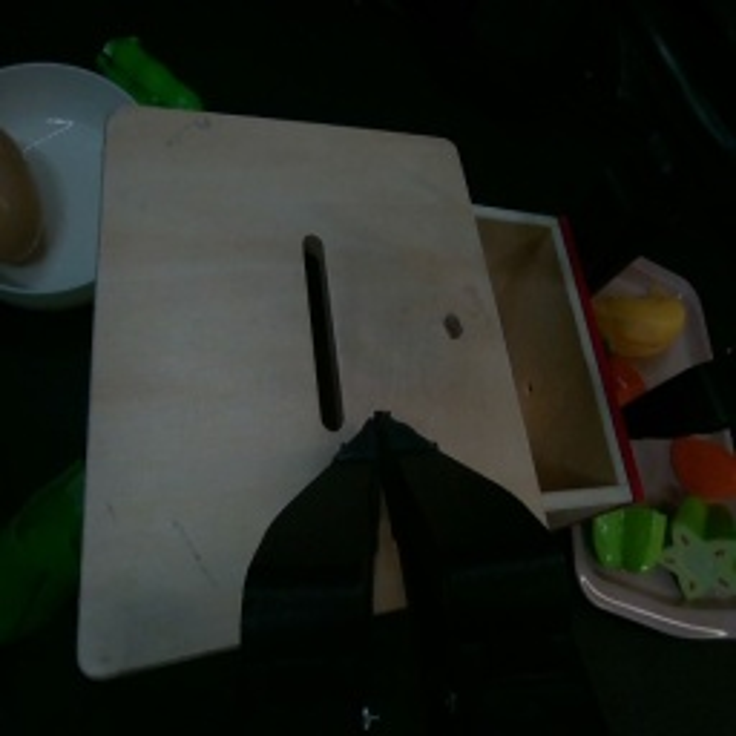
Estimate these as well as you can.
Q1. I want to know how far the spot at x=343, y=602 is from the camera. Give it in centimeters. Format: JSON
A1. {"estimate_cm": 7.1}

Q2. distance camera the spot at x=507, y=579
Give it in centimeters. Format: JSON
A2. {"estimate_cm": 7.2}

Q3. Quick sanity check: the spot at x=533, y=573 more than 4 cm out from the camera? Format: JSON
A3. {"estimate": true}

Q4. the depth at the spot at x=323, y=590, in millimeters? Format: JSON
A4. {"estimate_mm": 71}

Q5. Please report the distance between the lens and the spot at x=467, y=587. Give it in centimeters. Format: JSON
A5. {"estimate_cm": 7.1}

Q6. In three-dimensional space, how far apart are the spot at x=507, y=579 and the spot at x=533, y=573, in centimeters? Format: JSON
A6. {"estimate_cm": 0.4}

